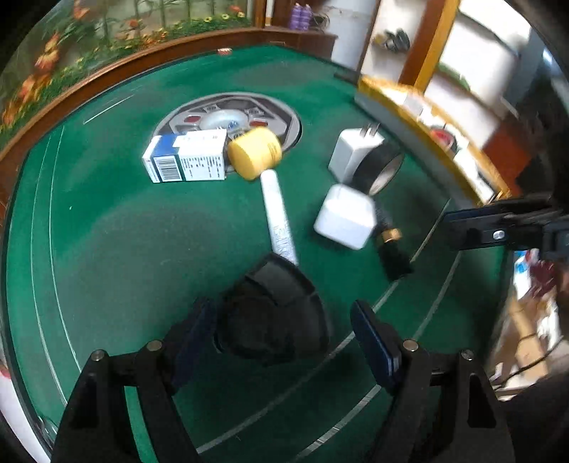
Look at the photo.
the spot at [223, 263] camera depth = 145mm.
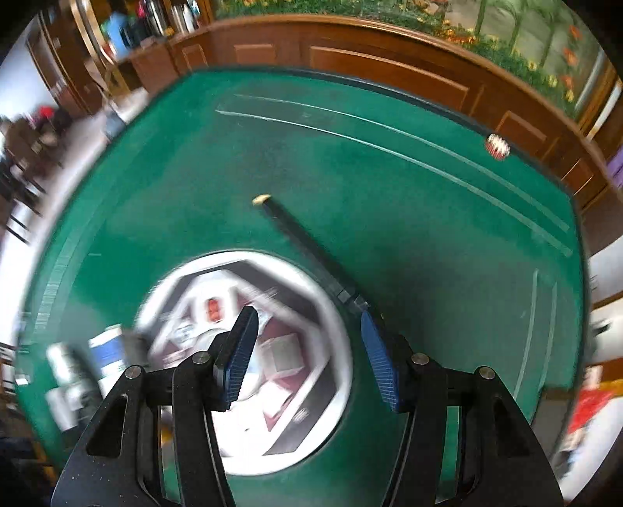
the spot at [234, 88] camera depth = 314mm.
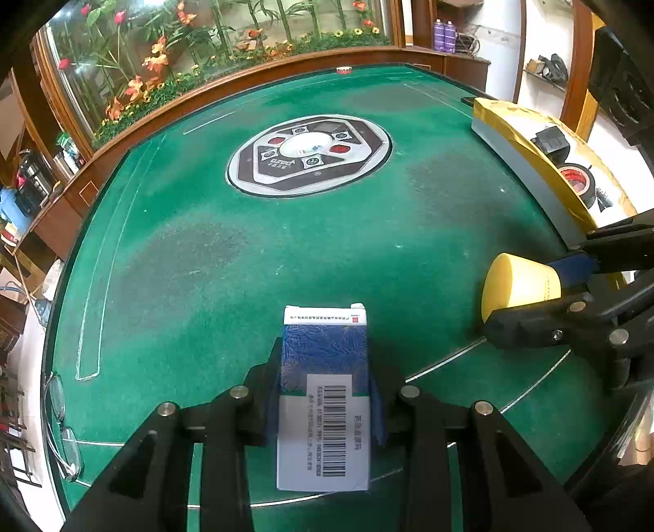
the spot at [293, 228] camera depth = 184mm.
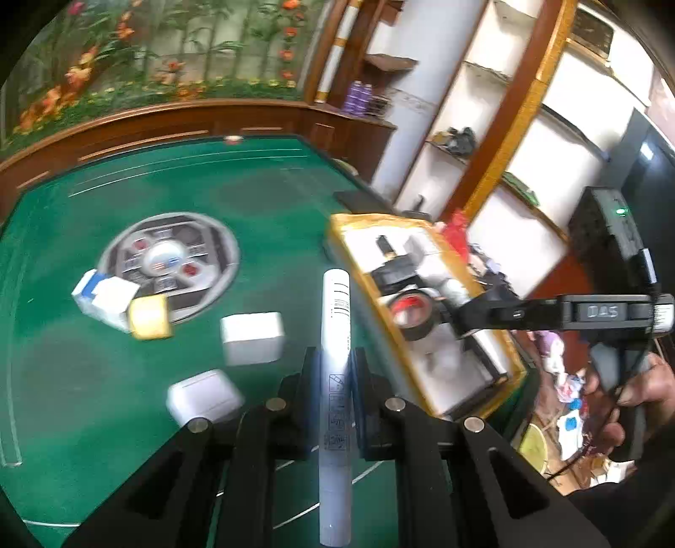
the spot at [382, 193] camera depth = 1682mm.
